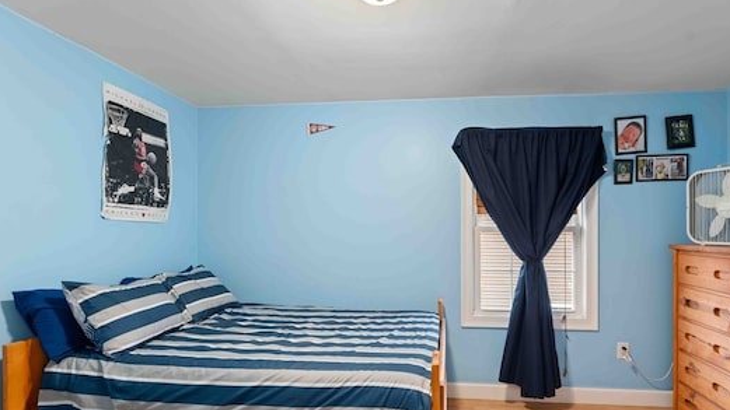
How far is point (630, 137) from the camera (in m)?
3.131
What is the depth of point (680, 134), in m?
3.084
